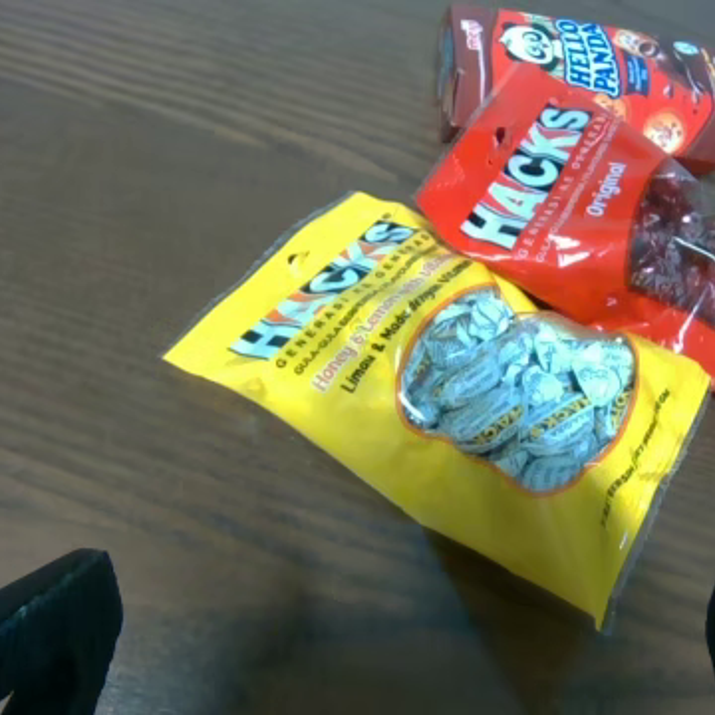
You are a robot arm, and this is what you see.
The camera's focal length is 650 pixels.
the yellow bag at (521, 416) offset from fingertips along pointing direction: 9 centimetres
the yellow bag horizontal side vs hand: right
